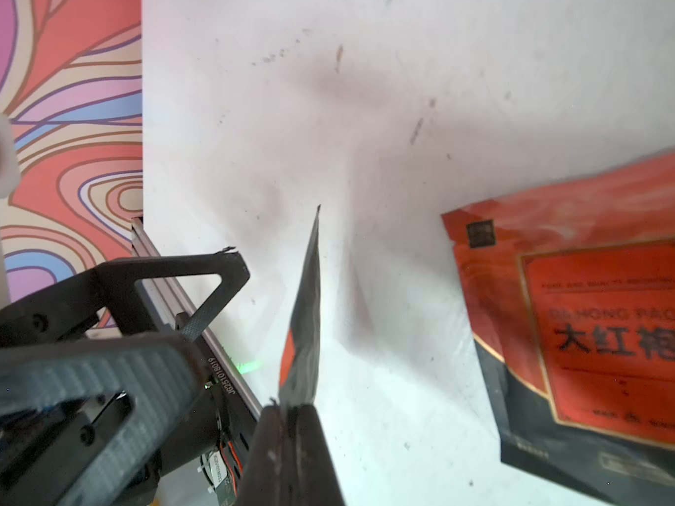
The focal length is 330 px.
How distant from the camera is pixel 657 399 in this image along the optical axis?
0.10 m

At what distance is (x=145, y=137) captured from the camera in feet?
1.23

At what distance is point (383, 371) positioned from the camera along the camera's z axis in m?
0.17

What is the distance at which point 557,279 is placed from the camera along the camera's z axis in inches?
4.40

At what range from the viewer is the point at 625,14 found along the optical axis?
93mm

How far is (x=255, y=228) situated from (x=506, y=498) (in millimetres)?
184

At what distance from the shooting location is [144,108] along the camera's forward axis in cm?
36.4

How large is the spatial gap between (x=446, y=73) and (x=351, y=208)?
0.07 m

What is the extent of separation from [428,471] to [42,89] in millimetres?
498

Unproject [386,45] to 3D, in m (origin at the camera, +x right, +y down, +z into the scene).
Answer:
(0.020, -0.081, 0.139)

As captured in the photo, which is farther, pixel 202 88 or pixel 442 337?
pixel 202 88

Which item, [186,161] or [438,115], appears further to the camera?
[186,161]

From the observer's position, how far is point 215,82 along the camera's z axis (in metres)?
0.24

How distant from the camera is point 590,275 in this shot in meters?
0.11

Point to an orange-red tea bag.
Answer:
(304, 329)

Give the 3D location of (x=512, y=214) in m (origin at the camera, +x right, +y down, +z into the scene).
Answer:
(0.056, -0.012, 0.117)

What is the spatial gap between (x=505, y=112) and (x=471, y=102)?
0.039 ft
